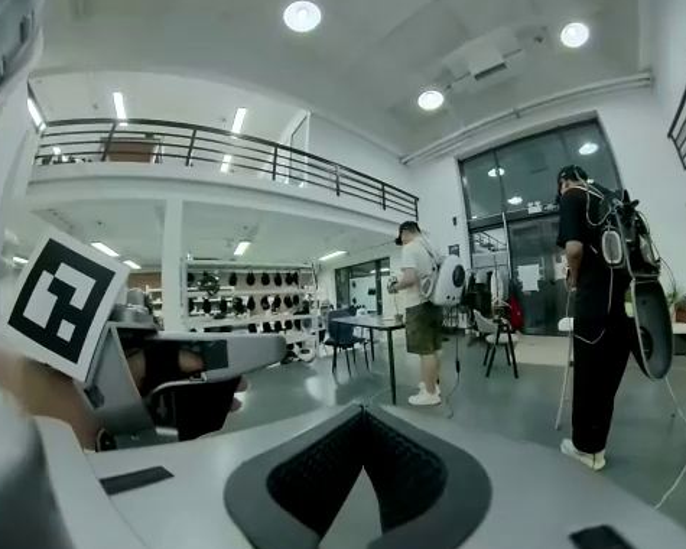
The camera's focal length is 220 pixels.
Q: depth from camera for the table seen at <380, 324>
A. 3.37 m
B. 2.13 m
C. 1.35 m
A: B.
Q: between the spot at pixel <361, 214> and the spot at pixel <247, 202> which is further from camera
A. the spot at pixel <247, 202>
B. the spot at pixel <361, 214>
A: B.
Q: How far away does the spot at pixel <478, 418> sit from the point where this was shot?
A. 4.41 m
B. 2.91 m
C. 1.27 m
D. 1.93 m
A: C.
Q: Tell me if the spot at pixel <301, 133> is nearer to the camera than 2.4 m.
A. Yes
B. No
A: B.
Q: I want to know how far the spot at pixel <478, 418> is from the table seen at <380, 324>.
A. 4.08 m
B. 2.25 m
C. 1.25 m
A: C.
